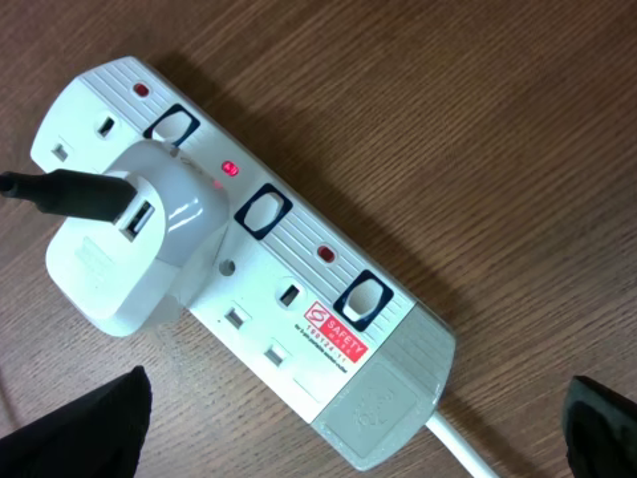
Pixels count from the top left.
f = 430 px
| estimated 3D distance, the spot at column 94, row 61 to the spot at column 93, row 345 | 142 millimetres |
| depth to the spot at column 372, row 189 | 186 millimetres |
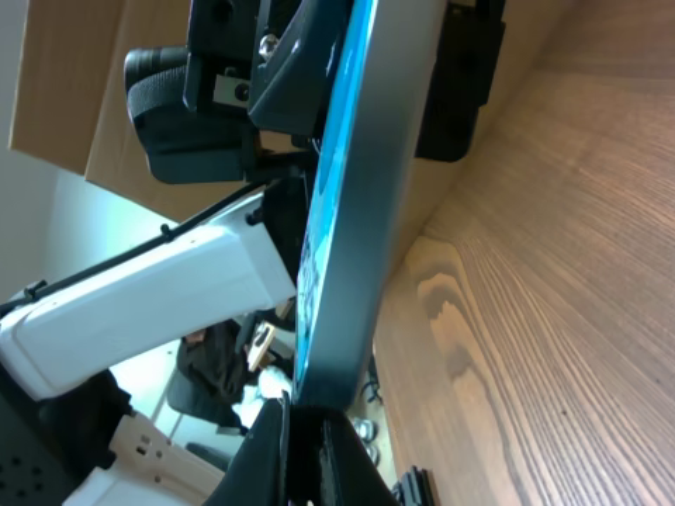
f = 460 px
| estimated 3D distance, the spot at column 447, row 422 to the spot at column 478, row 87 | 483 millimetres |
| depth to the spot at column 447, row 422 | 552 millimetres |
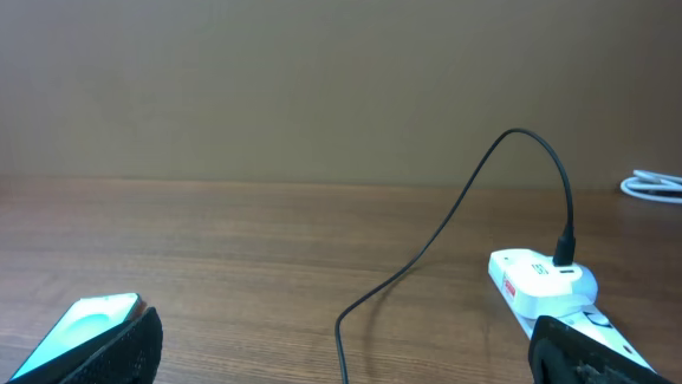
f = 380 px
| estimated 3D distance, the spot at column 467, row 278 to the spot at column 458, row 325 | 73 millimetres |
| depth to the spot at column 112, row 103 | 661 millimetres |
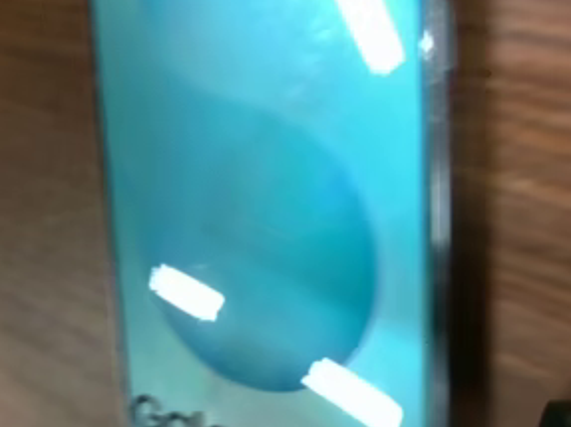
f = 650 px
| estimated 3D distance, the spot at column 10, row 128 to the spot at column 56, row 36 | 28 millimetres |
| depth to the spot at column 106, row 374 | 150 millimetres |
